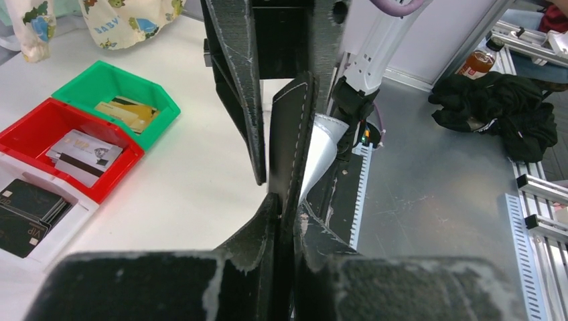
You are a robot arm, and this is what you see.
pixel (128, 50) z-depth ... 0.712 m
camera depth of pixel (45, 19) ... 0.461 m
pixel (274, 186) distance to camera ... 0.116 m
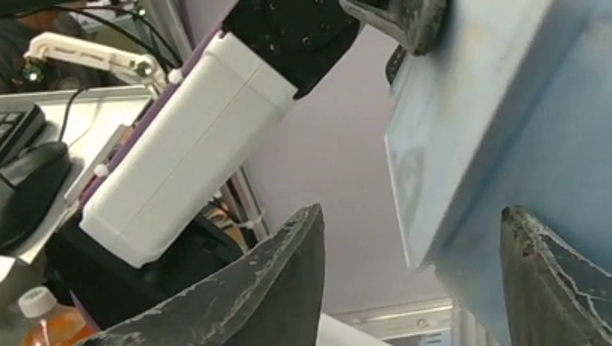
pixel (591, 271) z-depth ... 0.097 m
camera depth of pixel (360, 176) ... 0.760 m
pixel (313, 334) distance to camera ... 0.128 m
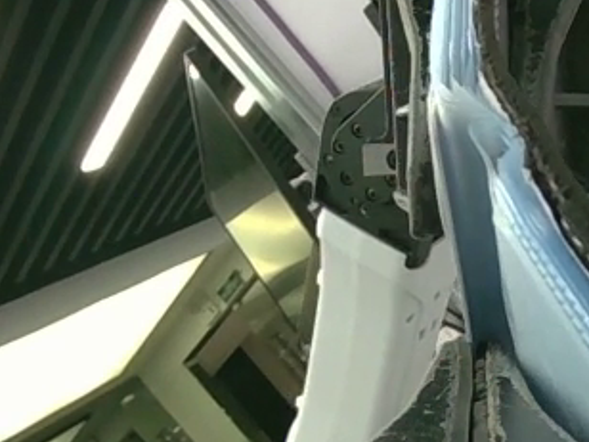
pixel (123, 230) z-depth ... 4.569 m
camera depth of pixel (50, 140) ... 3.470 m
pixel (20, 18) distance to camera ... 2.808 m
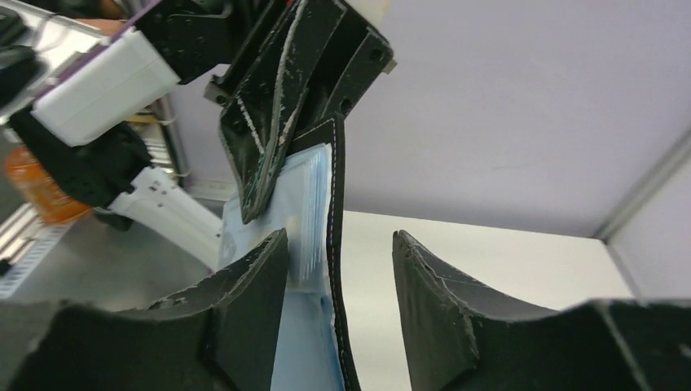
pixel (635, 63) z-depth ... 0.578 m
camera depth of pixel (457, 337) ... 0.061 m
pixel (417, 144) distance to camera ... 0.731 m
